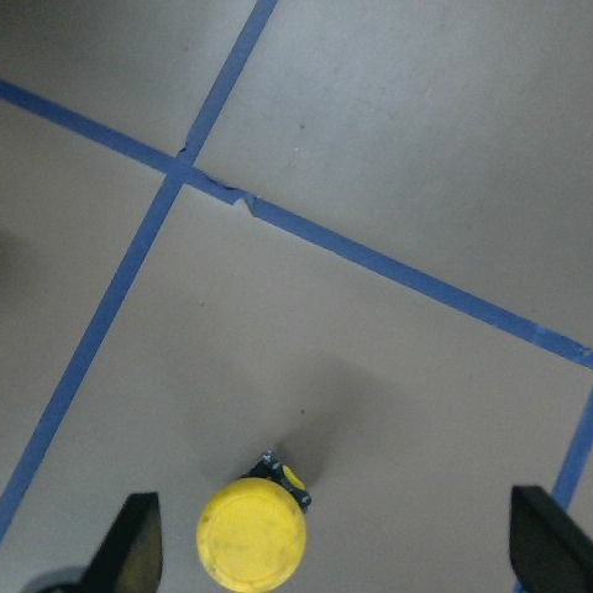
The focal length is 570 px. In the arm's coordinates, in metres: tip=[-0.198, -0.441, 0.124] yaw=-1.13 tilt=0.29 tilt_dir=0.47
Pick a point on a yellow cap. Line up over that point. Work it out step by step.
Yellow cap: at (252, 524)
Where the gripper would land: (318, 458)
Offset right in the image ~ -0.027 m
Offset up in the image ~ -0.014 m
Image right, in the arm's axes = (cos(yaw), sin(yaw)) = (cos(-1.13), sin(-1.13)) = (0.427, -0.904)
Image up, in the arm's axes = (-sin(yaw), cos(yaw)) = (0.904, 0.427)
Move = offset right * image right + offset up * image up = -0.027 * (0.427, -0.904) + (-0.014) * (0.904, 0.427) = (-0.024, 0.018) m
Goal = tip + move = (-0.198, -0.441) + (-0.024, 0.018) = (-0.222, -0.423) m
Distance to move = sqrt((-0.024)**2 + 0.018**2) = 0.030 m
Lined up before the move (within 0.02 m)? 0.030 >= 0.02, so no
